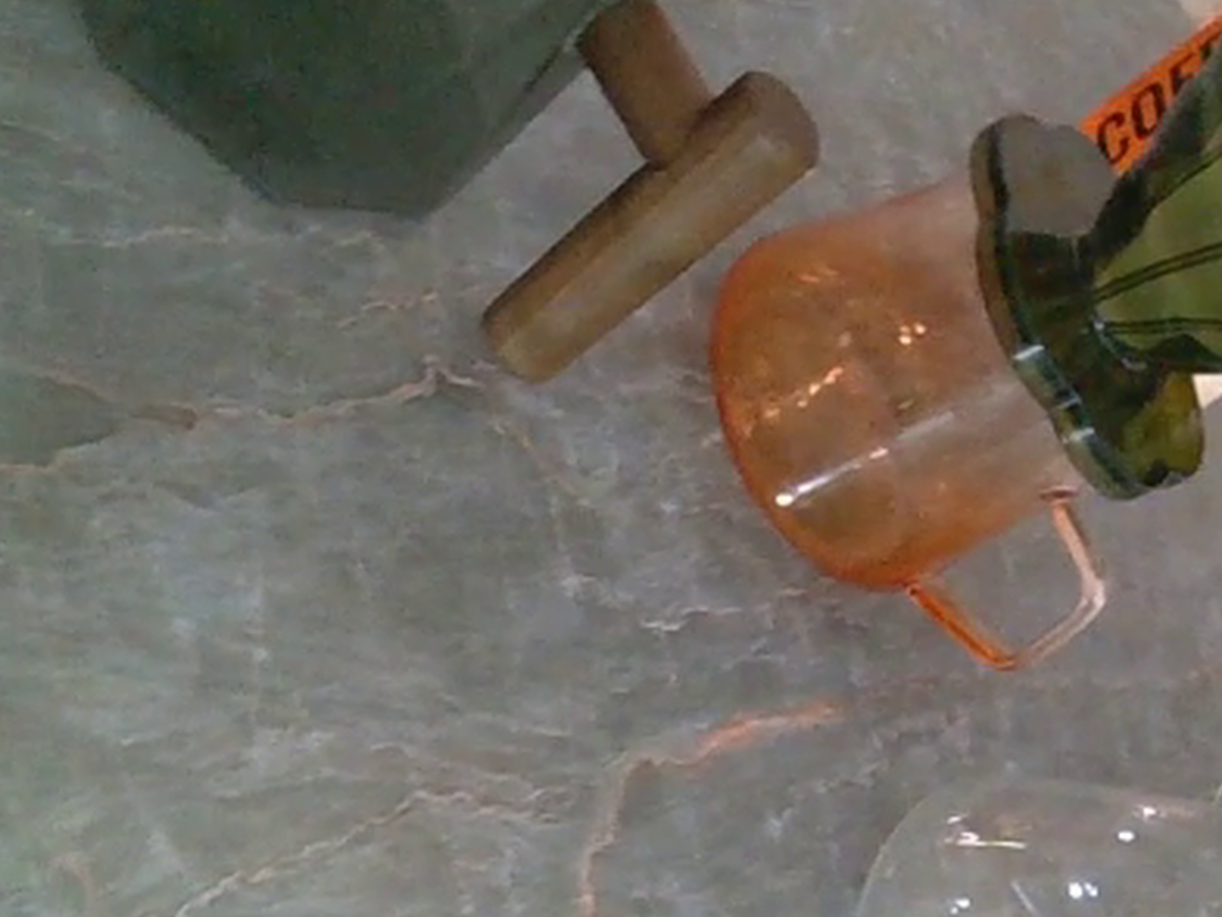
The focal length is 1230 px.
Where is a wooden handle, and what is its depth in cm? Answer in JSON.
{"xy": [749, 148], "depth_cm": 20.6}
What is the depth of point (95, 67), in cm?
21.8
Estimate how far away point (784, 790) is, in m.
0.306
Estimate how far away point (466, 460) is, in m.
0.259
